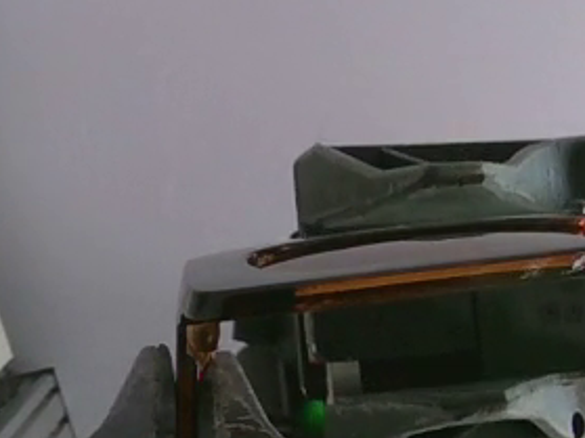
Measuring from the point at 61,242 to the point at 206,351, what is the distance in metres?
0.68

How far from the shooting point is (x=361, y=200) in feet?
0.72

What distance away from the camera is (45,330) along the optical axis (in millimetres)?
792

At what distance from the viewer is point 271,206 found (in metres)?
0.77

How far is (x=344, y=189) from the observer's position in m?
0.23

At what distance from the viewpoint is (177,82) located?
0.75 metres

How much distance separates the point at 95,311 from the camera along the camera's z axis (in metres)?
0.79

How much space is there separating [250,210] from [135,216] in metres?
0.10

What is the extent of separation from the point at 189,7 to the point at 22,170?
199 millimetres

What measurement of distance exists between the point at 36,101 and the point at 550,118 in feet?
1.39

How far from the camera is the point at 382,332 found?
0.25 meters

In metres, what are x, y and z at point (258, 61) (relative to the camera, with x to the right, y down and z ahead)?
(-0.029, -0.128, 0.748)

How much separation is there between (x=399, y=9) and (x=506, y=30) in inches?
3.37

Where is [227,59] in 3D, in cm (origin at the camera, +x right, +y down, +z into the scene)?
(-5.5, -13.0, 74.8)

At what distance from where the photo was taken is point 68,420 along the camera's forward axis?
2.646 feet

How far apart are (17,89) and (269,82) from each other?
0.696ft

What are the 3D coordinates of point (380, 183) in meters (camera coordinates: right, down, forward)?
(0.019, -0.008, 0.209)

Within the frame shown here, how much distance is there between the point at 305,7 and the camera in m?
0.74
